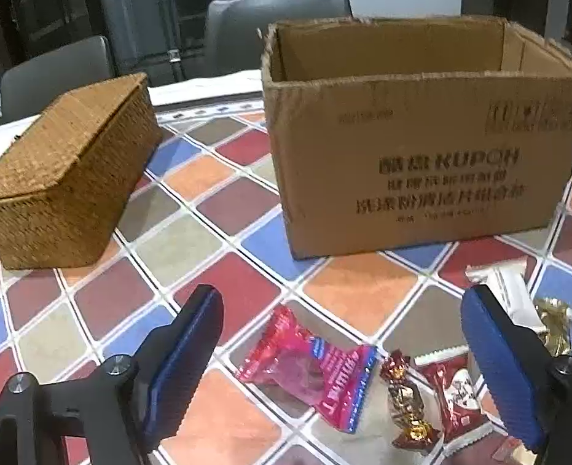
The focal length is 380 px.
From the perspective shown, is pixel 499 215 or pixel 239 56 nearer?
pixel 499 215

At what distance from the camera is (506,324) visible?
8.3cm

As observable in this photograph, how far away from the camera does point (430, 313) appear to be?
0.820ft

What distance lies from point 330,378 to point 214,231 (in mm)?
185

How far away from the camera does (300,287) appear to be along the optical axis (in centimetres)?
28.6

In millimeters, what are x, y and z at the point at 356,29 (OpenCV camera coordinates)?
(59, -181, 299)

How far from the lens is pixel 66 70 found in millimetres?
734

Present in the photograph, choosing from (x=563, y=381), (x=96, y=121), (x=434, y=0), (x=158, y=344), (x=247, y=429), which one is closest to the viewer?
(x=563, y=381)

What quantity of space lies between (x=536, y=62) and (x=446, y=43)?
0.089 meters

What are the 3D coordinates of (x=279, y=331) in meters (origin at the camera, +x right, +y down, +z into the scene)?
(-0.005, 0.060, 0.223)

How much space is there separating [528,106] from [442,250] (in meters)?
0.136

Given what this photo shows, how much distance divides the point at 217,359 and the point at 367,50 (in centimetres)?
28.8

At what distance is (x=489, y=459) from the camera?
0.168 meters

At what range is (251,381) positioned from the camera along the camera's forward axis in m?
0.212

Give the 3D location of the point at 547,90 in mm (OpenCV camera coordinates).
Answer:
(164, -88, 185)

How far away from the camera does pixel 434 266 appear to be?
279 mm

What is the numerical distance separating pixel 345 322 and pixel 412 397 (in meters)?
0.078

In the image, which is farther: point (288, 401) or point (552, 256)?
point (552, 256)

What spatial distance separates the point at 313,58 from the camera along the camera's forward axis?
320mm

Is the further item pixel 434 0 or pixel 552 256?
pixel 434 0

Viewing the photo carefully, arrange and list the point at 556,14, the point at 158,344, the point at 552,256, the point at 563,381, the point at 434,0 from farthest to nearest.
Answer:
the point at 556,14
the point at 434,0
the point at 552,256
the point at 158,344
the point at 563,381

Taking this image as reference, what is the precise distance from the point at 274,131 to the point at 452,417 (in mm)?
196

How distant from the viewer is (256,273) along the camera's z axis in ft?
0.995
